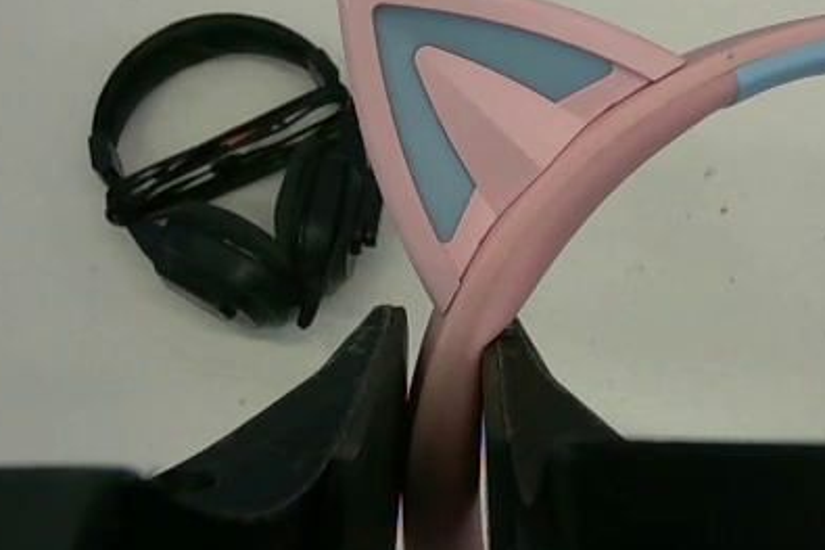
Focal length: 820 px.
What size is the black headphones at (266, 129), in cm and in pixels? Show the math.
True size ≈ 16.5 cm
Edge pixels: (155, 266), (327, 55)
Size in pixels = √((327 - 155)² + (266 - 55)²) = 272 px
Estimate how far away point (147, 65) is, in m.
0.505
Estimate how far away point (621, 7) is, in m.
0.577
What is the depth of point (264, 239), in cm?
43.5
